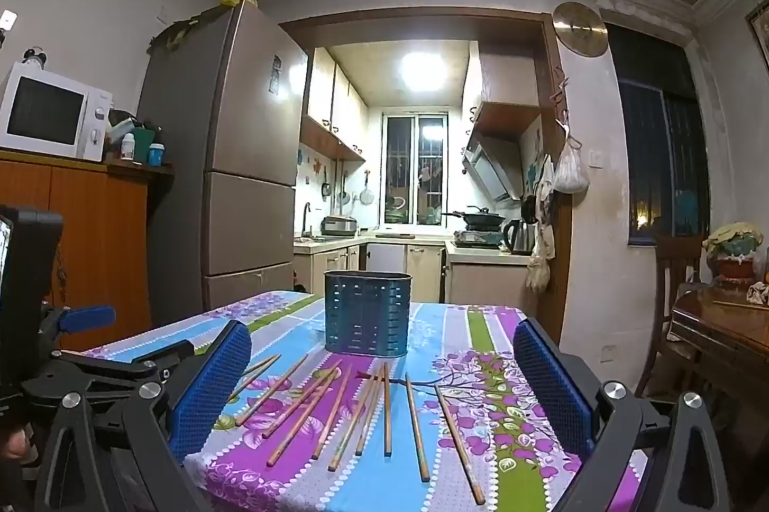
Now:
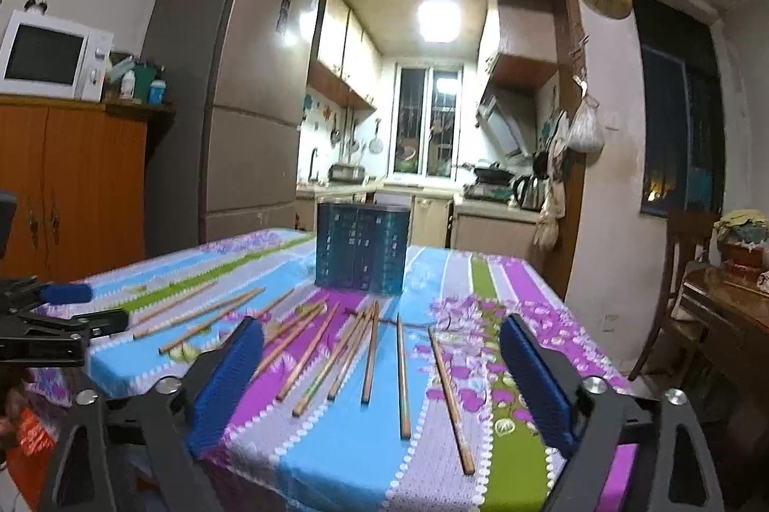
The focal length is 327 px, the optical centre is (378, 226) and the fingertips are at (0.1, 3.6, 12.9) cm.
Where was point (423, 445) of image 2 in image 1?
[440, 484]
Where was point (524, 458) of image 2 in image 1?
[526, 487]
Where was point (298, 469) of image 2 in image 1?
out of view
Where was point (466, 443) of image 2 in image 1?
[476, 480]
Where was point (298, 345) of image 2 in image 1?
[321, 409]
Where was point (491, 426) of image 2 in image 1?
[495, 465]
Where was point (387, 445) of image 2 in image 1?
[411, 486]
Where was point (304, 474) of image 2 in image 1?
out of view
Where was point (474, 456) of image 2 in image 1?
[483, 489]
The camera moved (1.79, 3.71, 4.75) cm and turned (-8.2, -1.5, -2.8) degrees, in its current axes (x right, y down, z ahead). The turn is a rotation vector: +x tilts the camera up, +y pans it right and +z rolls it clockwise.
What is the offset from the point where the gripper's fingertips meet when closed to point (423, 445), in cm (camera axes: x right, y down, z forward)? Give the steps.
Same point in image 1: (440, 484)
Lens distortion: too large to triangulate
Depth by eye ~ 19.5 cm
Right of the camera ~ 3.2 cm
Down from the camera ~ 15.7 cm
Offset = (right, down, depth) - fingertips = (3.2, 15.7, 19.5) - (0.1, 3.6, 12.9) = (3.1, 12.1, 6.6) cm
Would closing now pinch that exact spot? no
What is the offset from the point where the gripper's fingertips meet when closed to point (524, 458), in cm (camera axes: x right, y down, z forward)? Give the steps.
Same point in image 1: (526, 487)
Lens distortion: too large to triangulate
Depth by eye ~ 17.2 cm
Right of the camera ~ 10.4 cm
Down from the camera ~ 16.6 cm
Offset = (right, down, depth) - fingertips = (10.4, 16.6, 17.2) - (0.1, 3.6, 12.9) = (10.3, 13.0, 4.3) cm
Would closing now pinch that exact spot? no
